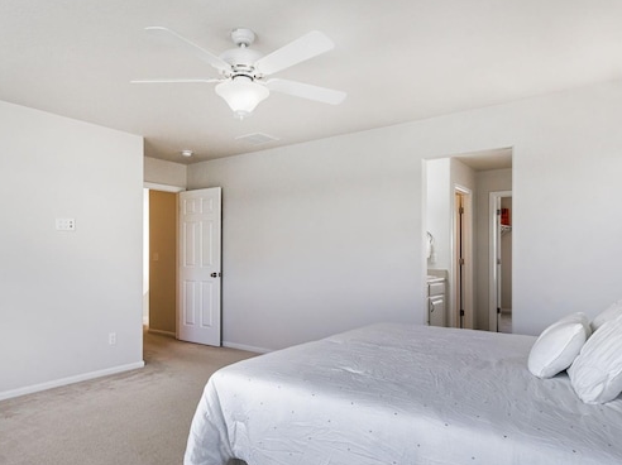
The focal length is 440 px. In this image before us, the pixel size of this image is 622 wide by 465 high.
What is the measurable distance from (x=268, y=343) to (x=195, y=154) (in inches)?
100

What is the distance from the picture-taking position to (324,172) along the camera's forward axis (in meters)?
4.87

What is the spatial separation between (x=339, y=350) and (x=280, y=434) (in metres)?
0.69

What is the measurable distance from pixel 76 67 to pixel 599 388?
3353 millimetres

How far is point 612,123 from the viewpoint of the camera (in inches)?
133

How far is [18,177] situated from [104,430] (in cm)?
227

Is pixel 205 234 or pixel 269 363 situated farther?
pixel 205 234

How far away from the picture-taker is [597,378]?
4.85ft

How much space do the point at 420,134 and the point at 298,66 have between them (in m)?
1.70

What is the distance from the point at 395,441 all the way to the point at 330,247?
3.43m

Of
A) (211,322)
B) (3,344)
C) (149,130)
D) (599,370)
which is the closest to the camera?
(599,370)

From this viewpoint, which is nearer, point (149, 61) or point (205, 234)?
point (149, 61)

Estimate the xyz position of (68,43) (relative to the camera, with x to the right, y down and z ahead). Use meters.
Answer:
(-1.46, -1.13, 2.59)

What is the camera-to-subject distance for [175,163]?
6006 millimetres

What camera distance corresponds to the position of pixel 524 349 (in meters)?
2.28

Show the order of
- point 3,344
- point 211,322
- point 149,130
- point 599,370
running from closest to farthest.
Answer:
point 599,370, point 3,344, point 149,130, point 211,322

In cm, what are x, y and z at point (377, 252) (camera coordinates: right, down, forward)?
(67, 20, 446)

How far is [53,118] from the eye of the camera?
154 inches

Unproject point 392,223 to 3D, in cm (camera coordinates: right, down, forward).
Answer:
(80, -9, 438)

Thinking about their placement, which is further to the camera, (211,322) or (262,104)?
(211,322)

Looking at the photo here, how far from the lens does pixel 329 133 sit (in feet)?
15.3

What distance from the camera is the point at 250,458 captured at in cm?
165

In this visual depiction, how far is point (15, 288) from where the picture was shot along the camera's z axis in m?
3.60
